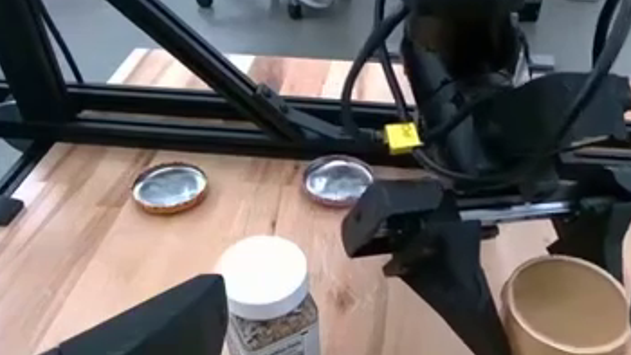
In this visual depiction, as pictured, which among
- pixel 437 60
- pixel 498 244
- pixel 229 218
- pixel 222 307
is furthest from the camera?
pixel 229 218

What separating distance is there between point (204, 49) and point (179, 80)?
6.18 inches

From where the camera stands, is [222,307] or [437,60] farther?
[437,60]

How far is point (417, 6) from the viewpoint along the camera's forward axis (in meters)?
0.281

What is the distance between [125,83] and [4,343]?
0.319 meters

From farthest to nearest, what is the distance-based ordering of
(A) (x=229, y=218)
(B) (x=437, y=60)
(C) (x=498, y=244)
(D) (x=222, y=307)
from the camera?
(A) (x=229, y=218)
(C) (x=498, y=244)
(B) (x=437, y=60)
(D) (x=222, y=307)

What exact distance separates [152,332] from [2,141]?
0.566 meters

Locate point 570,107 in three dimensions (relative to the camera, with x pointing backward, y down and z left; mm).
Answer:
(-258, -32, -116)

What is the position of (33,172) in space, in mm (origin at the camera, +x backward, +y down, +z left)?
(-531, -4, 240)

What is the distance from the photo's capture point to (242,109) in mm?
507

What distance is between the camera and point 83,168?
0.533m

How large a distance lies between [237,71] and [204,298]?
414mm

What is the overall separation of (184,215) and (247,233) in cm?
5.6

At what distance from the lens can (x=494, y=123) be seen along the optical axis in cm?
28.6

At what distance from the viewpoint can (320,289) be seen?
0.413 metres

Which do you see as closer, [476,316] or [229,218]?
[476,316]

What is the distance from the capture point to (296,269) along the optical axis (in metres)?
0.286

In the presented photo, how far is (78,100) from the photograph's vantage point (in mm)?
584

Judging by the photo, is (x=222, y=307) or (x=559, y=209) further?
(x=559, y=209)

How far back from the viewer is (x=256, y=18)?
98.11 inches

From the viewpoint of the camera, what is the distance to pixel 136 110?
0.587 meters

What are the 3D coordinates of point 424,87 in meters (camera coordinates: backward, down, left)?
(-0.323, -0.050, -0.061)

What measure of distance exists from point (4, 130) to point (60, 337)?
0.255 m
